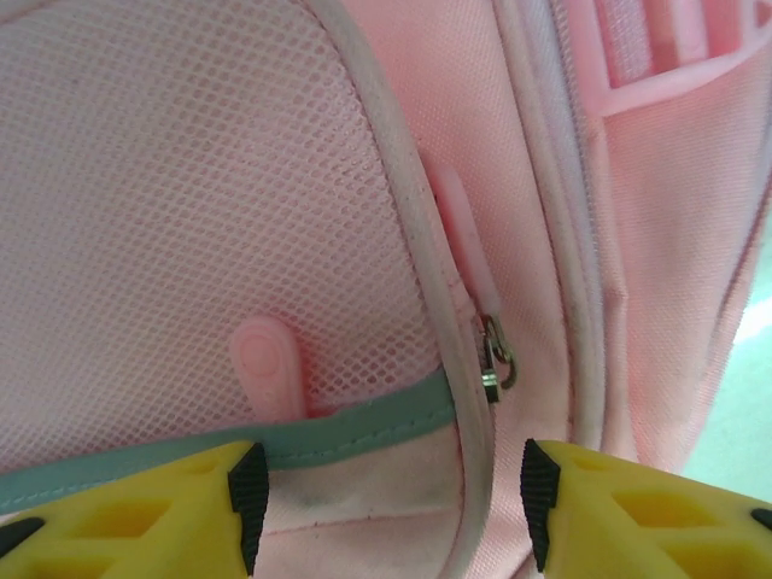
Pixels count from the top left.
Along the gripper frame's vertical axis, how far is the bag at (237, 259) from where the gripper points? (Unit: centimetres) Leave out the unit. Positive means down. -3.9
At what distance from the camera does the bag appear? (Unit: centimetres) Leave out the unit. 8.8
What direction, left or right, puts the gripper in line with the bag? left
